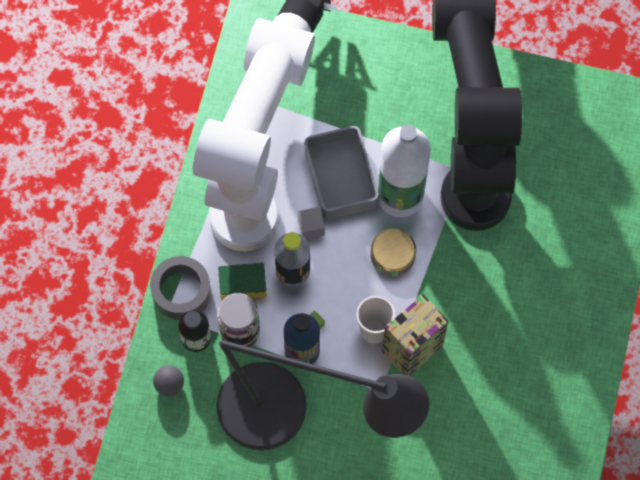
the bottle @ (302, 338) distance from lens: 3.37m
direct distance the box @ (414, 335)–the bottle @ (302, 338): 0.20m
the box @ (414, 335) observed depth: 3.36m
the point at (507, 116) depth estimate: 3.32m
